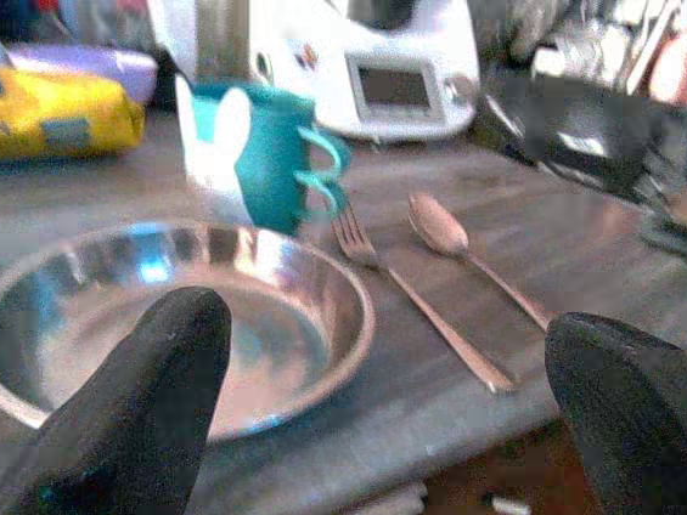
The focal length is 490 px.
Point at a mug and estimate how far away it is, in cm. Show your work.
Pixel: (248, 134)
Endpoints: (184, 149), (346, 167)
Apparent span = √((346 − 184)² + (167 − 149)²) = 163 px
Physical span ≈ 9.3 cm
Distance = focal length × physical span / apparent span = 490 × 9.3 / 163 = 28.0 cm
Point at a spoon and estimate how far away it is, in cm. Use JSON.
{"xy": [432, 221], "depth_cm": 35.5}
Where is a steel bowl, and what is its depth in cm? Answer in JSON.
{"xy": [60, 310], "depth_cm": 21.0}
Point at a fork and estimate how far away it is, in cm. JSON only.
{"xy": [356, 245], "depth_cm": 33.1}
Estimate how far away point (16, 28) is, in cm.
51.6
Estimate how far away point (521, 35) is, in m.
0.774
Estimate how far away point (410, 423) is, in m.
0.203
